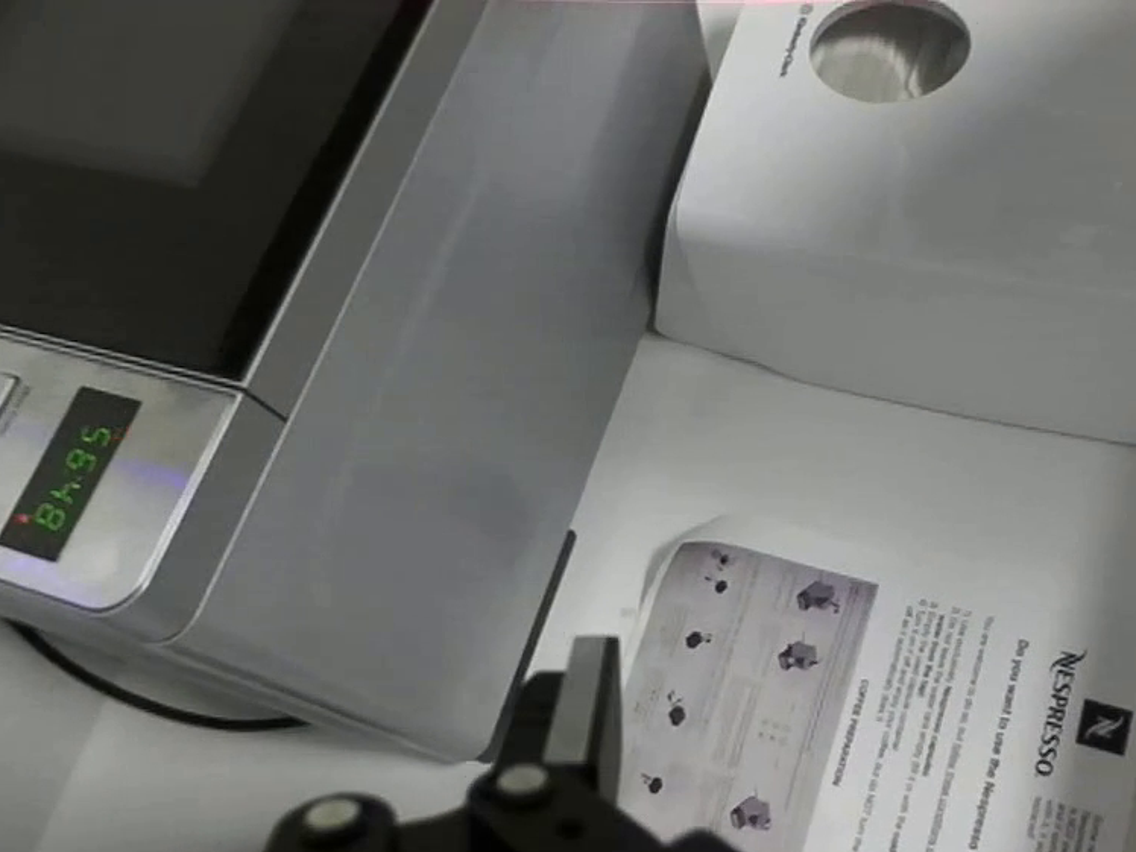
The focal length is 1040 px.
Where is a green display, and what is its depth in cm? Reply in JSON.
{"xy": [78, 457], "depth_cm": 31.9}
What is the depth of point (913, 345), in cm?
56.9
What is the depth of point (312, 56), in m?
0.365
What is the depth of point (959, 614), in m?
0.576
